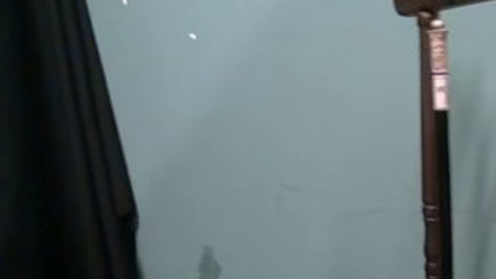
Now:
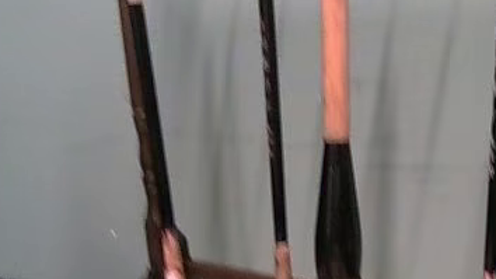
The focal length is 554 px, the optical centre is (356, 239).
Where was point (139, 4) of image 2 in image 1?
[445, 111]
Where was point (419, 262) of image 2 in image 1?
out of view
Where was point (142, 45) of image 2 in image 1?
[443, 149]
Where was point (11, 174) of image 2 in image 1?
[288, 233]
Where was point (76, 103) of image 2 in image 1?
[351, 176]
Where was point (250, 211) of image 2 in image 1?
out of view
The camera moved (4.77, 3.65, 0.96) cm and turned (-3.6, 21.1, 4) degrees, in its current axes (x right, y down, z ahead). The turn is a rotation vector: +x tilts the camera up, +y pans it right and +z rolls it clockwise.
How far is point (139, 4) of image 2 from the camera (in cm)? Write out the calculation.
Match in image 1: (445, 111)
Lens distortion: small
Without the rotation = (445, 111) rotated by (3.6, -21.1, -4) degrees = (228, 73)
Parallax in x = 228 - 139 = 89 px
Pixels from centre = 228 - 356 = -128 px
Depth = (focal length * move right - pixels from centre * move ahead) / parallax = (554 * 4.77 - (-128) * 0.96) / 89 = (2642.58 - (-122.88)) / 89 = 2765.46 / 89 = 31.1 cm
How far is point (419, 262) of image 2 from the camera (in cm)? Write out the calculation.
Match in image 1: out of view, so can't triangulate
Estimated depth ~ 41.0 cm
